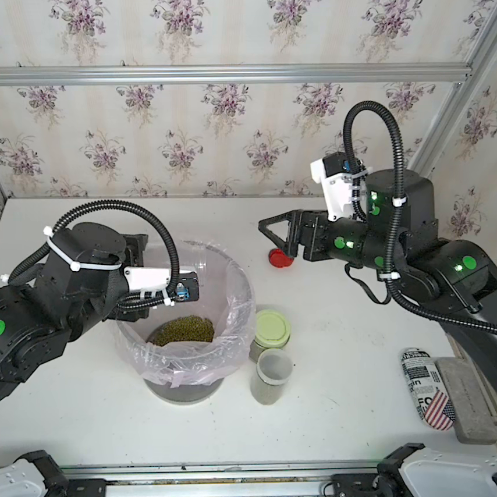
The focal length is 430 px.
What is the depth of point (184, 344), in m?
0.676
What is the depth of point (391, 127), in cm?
43.9
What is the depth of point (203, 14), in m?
0.907
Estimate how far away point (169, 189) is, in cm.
125.1
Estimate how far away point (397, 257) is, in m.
0.477
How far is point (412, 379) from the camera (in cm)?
87.0
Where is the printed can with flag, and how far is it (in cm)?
(425, 384), 85.2 cm
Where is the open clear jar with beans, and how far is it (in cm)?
(267, 384), 78.6 cm
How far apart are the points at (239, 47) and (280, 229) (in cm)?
47.4
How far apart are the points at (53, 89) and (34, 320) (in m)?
0.784
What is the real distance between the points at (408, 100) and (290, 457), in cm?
87.3
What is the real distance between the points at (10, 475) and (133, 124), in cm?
80.8
